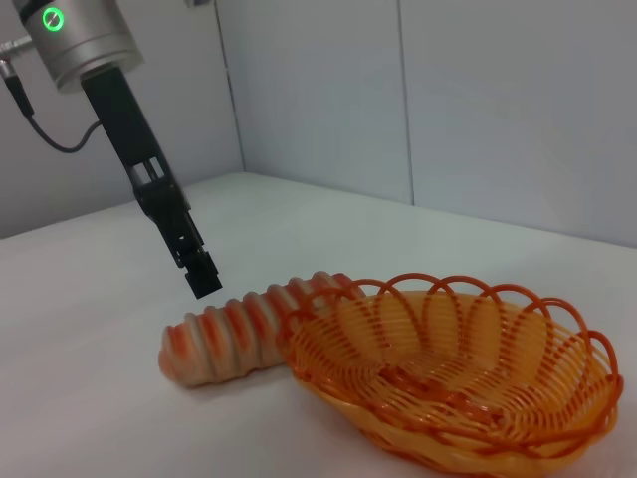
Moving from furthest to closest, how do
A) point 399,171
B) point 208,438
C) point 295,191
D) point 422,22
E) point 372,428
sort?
point 295,191 > point 399,171 > point 422,22 > point 208,438 > point 372,428

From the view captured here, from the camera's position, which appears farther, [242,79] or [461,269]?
[242,79]

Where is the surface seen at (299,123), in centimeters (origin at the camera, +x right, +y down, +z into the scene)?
(-3.7, -16.7, 86.3)

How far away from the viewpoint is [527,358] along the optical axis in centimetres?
34.0

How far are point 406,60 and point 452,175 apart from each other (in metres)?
0.134

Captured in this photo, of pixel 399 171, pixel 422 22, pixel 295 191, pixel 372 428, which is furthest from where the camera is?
pixel 295 191

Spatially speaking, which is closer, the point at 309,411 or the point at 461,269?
the point at 309,411

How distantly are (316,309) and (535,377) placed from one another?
145 mm

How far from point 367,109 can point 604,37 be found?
304mm

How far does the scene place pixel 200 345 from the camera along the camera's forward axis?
1.257ft

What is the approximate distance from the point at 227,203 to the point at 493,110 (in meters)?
0.412

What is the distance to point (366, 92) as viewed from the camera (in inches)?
28.35

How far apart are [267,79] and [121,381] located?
0.587 meters

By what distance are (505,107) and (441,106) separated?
81 millimetres

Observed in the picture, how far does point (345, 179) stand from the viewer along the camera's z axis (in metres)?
0.811

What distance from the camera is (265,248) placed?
643 mm

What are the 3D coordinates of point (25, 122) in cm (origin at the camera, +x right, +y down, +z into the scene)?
(-41.8, -16.4, 84.9)

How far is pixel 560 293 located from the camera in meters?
0.456

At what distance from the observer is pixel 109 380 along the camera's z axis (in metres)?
0.424

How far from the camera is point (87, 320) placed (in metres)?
0.526

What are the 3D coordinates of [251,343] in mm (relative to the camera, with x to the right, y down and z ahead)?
(-48, 66, 389)

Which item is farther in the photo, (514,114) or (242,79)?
(242,79)

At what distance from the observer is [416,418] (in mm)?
324
